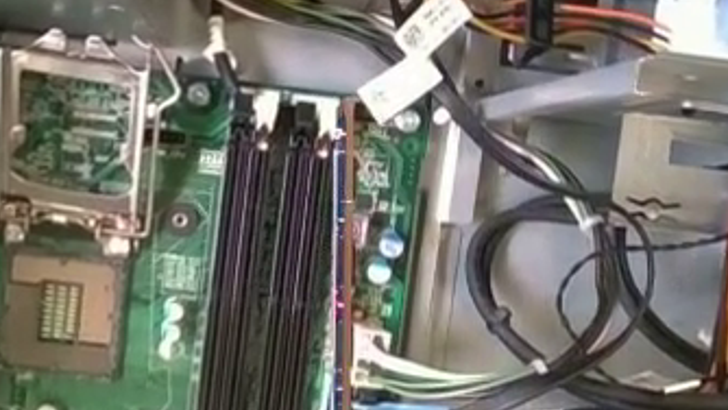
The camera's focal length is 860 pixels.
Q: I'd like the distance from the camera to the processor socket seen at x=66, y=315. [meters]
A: 0.298 meters or so.
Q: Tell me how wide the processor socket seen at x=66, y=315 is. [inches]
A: Somewhere near 1.6 inches.
